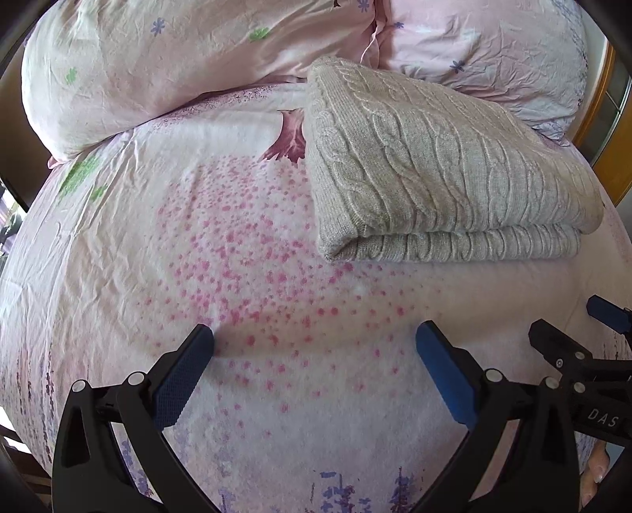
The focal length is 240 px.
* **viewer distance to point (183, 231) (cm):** 14.6
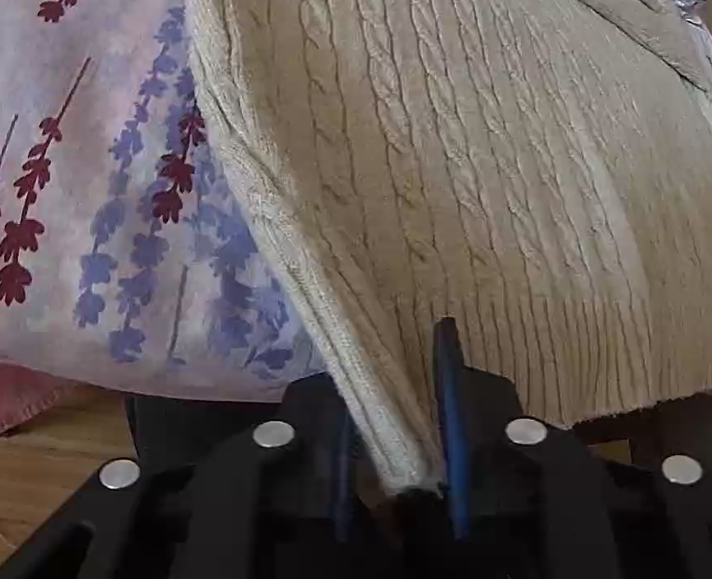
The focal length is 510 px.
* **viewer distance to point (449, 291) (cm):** 15.1
